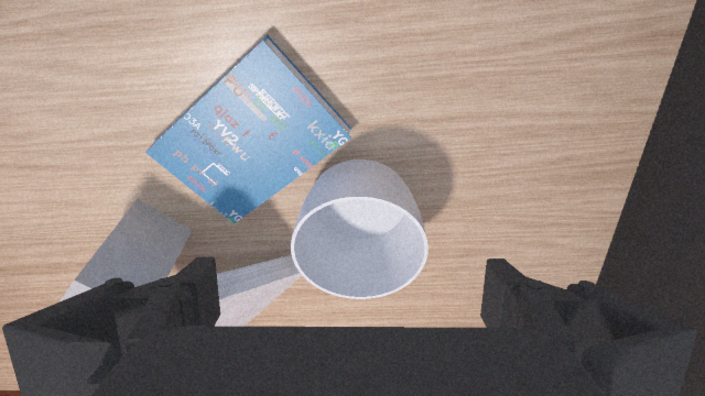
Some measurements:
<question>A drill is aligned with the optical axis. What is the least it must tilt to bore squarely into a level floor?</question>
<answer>approximately 35°</answer>
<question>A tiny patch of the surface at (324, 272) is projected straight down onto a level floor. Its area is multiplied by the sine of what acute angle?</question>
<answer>approximately 3°</answer>
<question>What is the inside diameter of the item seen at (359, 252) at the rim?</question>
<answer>approximately 0.134 metres</answer>
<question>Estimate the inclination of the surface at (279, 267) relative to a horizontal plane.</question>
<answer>approximately 90°</answer>
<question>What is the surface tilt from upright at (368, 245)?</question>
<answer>approximately 13°</answer>
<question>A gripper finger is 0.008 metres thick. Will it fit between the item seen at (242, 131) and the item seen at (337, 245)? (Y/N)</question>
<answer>Y</answer>
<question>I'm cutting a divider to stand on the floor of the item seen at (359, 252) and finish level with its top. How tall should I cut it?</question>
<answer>approximately 0.088 metres</answer>
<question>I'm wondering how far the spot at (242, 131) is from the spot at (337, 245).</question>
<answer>approximately 0.183 metres</answer>
